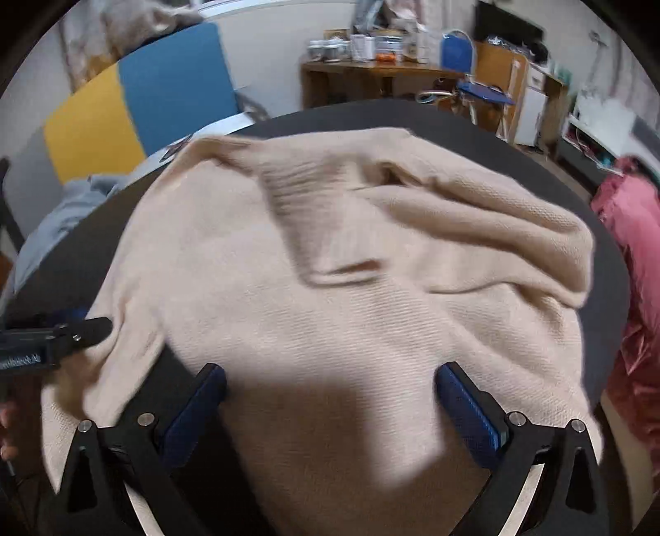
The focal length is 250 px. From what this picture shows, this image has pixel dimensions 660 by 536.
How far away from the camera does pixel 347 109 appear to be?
0.346 meters

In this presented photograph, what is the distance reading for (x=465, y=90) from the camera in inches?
27.65

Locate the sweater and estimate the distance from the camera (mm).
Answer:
(351,288), 134 mm

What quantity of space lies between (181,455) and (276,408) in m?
0.055

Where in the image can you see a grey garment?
(62, 215)

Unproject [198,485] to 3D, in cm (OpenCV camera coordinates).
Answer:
(-6.9, 10.3, 9.0)

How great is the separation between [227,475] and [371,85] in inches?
40.26

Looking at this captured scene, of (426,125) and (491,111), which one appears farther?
(491,111)

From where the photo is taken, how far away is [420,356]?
111 millimetres

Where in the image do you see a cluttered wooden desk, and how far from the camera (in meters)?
(371, 74), 0.643 meters

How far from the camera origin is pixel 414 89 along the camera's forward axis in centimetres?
68.6

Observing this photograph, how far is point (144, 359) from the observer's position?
0.127m

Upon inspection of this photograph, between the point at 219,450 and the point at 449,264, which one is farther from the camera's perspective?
the point at 449,264

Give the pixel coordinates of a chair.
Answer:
(135, 107)

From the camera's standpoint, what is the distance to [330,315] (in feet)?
0.419

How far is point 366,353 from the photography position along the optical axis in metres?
0.115

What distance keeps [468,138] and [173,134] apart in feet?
2.890

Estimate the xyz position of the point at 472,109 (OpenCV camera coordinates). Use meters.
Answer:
(0.594, -0.749, 0.728)

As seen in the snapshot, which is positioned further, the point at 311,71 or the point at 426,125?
the point at 311,71

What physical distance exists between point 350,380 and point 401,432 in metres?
0.034

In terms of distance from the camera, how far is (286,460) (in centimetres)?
9.6
